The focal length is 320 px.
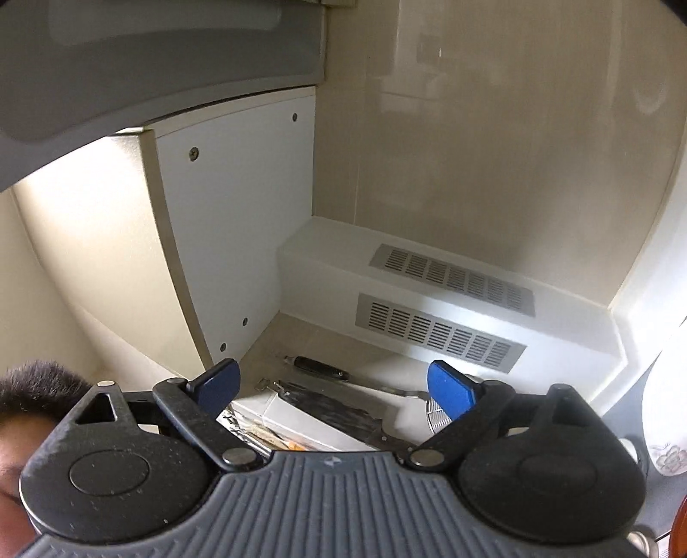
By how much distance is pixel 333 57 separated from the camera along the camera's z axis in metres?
0.436

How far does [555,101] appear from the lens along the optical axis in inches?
13.27

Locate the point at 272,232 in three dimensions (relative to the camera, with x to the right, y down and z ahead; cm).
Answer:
(-11.2, -9.4, 51.1)

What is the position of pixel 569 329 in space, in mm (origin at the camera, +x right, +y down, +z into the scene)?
(393, 68, 438)

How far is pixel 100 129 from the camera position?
16.6 cm

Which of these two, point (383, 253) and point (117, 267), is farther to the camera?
point (383, 253)

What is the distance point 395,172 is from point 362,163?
0.062 m

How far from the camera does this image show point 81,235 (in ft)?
1.159

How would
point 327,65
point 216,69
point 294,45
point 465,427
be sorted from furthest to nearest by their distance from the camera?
1. point 327,65
2. point 294,45
3. point 216,69
4. point 465,427

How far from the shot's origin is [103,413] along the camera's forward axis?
6.8 cm

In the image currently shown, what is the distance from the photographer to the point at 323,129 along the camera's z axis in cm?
52.4

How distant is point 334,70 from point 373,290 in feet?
1.273

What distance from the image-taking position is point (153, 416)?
7.6 centimetres

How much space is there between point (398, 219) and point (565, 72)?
409 millimetres

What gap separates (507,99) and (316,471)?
0.525 meters

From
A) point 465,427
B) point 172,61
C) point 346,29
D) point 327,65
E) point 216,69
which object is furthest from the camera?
point 327,65

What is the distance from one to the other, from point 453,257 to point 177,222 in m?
0.464

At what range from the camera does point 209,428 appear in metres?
0.065

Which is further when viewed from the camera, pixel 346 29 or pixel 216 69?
pixel 346 29

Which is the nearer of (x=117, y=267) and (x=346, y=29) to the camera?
(x=117, y=267)

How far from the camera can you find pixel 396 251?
566 mm

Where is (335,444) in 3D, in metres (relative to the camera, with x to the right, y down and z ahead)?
(-0.007, 0.229, 0.431)

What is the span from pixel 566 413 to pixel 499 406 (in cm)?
2.2
